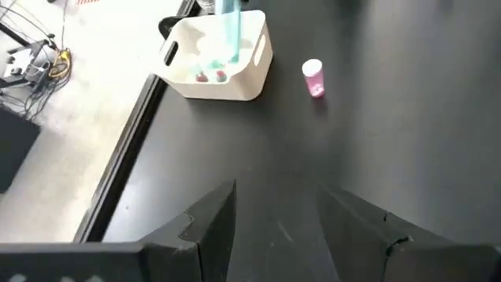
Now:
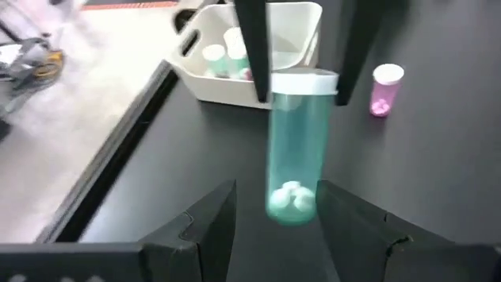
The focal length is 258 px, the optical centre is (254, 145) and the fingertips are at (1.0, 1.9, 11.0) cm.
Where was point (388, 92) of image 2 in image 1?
[316, 80]
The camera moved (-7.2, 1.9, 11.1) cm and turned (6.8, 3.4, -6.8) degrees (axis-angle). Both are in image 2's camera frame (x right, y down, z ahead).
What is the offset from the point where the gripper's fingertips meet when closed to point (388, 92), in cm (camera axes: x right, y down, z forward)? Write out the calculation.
Same point in image 1: (316, 80)
Lens distortion: small
With the camera's turn undone = (316, 80) rotated by (-6.8, -3.4, 6.8) degrees = (304, 119)
Shift in x = 304 - 388 = -84 px
Pixels from centre = 304 - 254 = 50 px
Depth = (focal length × move right - pixels from centre × move ahead) / shift = (258 × (-7.2) - 50 × 11.1) / (-84) = (-1857.6 - 555) / (-84) = -2412.6 / (-84) = 28.7 cm
Right of the camera ≈ 15.1 cm
Down from the camera ≈ -6.0 cm
Offset = (right, down, depth) - fingertips = (15.1, -6.0, 28.7) - (1.0, 1.9, 11.0) = (14.1, -7.9, 17.7) cm
Is that point where the fingertips would close? no
